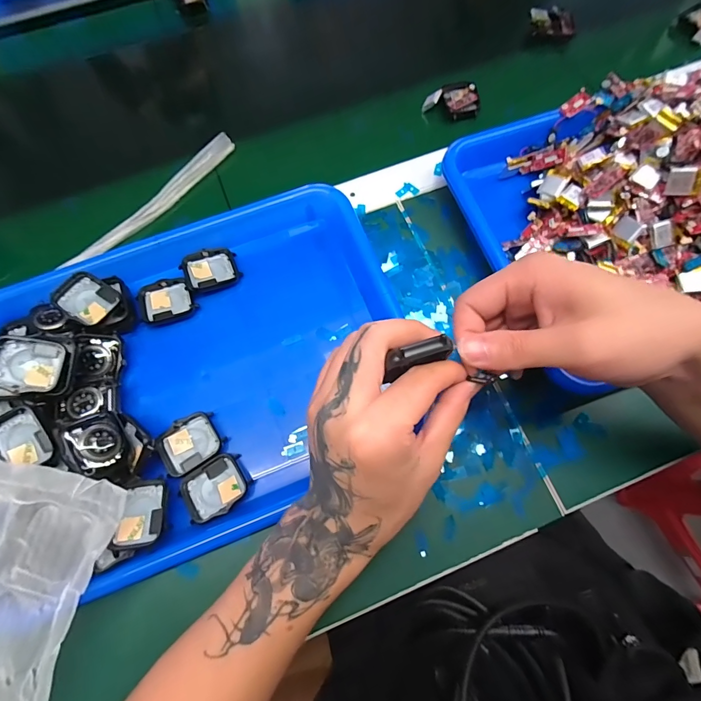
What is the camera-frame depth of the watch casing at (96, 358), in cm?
29.3
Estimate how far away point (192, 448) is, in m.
0.282
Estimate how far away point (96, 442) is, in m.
0.256
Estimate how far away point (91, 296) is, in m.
0.300
